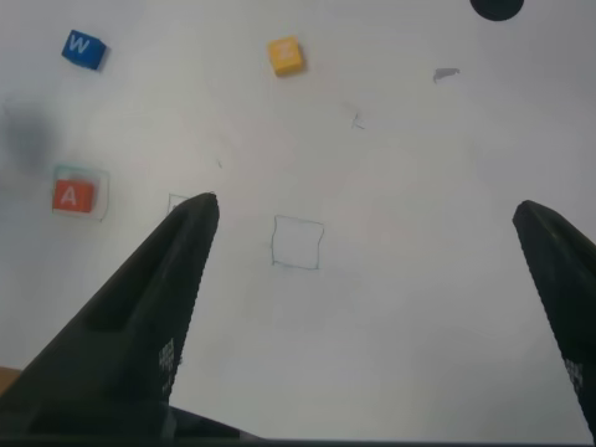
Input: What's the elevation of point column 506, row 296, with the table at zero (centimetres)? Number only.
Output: 0.0
